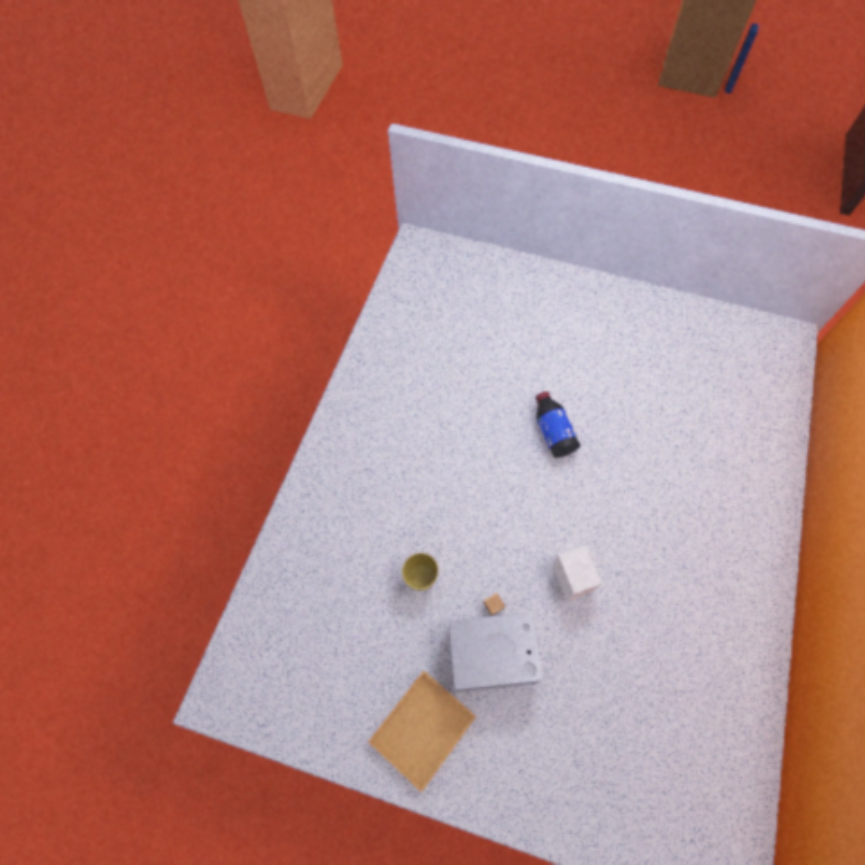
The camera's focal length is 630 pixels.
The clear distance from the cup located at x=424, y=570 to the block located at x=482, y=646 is 0.065m.
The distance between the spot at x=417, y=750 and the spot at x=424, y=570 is 0.279m.
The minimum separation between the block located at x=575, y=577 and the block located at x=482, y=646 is 0.074m.
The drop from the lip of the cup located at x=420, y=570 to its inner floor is 0.050m.
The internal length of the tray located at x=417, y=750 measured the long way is 0.124m.
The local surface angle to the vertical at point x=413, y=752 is 90 deg.
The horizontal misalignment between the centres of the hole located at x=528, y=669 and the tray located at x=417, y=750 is 0.182m.
